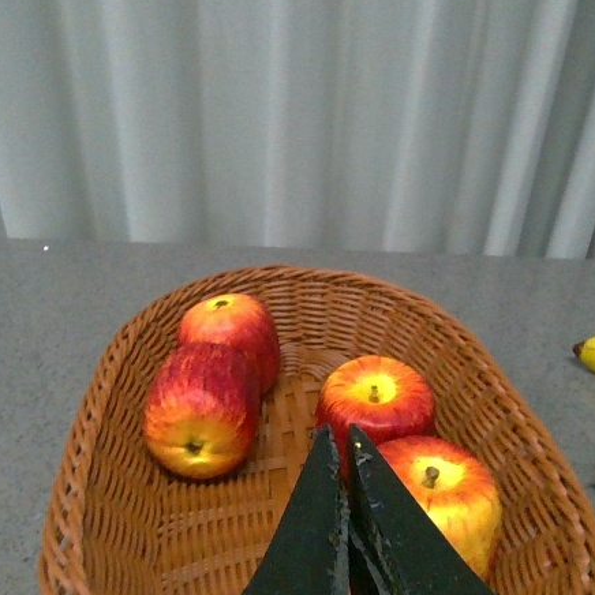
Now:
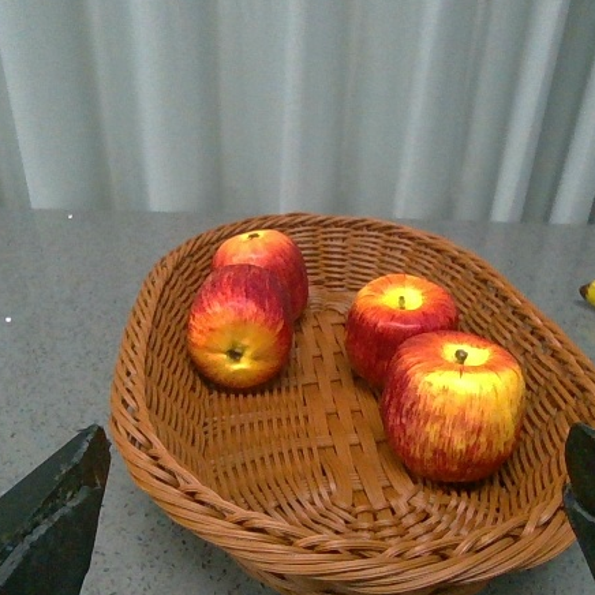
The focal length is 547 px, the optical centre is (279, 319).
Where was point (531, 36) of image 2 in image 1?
[529, 65]
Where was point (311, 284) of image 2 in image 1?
[288, 343]
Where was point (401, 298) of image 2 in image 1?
[374, 388]
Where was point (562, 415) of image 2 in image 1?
[542, 541]
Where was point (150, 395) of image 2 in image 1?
[92, 514]
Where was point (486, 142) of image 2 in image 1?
[481, 173]
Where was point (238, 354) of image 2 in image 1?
[196, 447]
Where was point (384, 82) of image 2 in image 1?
[373, 111]
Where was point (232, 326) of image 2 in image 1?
[189, 422]
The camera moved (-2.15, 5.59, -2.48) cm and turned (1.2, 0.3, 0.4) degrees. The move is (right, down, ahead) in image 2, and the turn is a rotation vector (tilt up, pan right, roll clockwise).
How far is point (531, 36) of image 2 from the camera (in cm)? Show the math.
In image 1: (529, 65)
Lens distortion: small
Corrected for the turn = (529, 65) rotated by (-1.2, -0.3, -0.4) degrees = (521, 78)
Disparity in y = 78 − 36 = 42 px
Pixels from centre = 78 − 319 = -241 px
Depth = (focal length × move down − pixels from centre × move ahead) / disparity = (547 × 5.59 − (-241) × (-2.48)) / 42 = (3057.73 − 597.68) / 42 = 2460.05 / 42 = 58.6 cm
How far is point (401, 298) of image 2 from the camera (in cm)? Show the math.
In image 1: (374, 388)
Lens distortion: small
Corrected for the turn = (374, 388) rotated by (-1.2, -0.3, -0.4) degrees = (372, 399)
Disparity in y = 399 − 298 = 101 px
Pixels from centre = 399 − 319 = 80 px
Depth = (focal length × move down − pixels from centre × move ahead) / disparity = (547 × 5.59 − 80 × (-2.48)) / 101 = (3057.73 − (-198.4)) / 101 = 3256.13 / 101 = 32.2 cm
